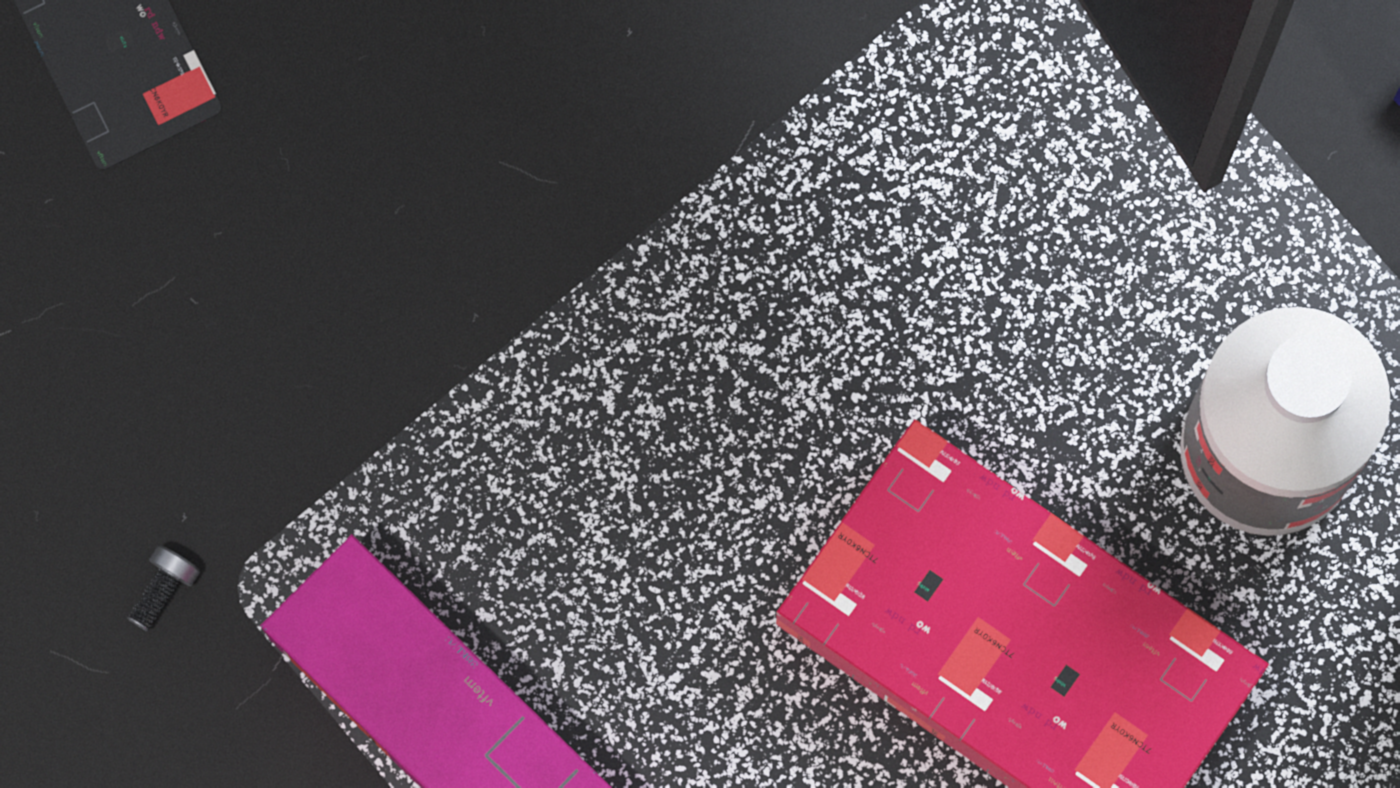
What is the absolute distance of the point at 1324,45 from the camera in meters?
2.091

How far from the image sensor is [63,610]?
80.95 inches

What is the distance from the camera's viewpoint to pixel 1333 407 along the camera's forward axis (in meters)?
1.910

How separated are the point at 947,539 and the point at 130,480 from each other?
31.6cm

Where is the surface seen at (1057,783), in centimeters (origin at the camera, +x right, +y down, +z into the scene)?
(13.4, 14.6, 200.4)

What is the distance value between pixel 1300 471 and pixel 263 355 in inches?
16.12

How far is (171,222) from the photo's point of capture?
2.083m

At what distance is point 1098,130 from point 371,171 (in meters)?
0.283

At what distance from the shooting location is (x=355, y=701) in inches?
79.13

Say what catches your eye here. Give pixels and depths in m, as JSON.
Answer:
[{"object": "bottle", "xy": [1284, 420], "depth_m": 1.928}, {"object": "bolt", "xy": [162, 584], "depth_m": 2.044}]

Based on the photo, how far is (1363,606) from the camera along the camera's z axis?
2051 millimetres

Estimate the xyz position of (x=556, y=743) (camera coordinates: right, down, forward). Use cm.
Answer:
(-5.4, 13.1, 200.6)

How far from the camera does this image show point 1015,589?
2017 millimetres

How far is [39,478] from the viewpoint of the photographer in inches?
81.31

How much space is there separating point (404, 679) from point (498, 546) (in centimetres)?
7.6
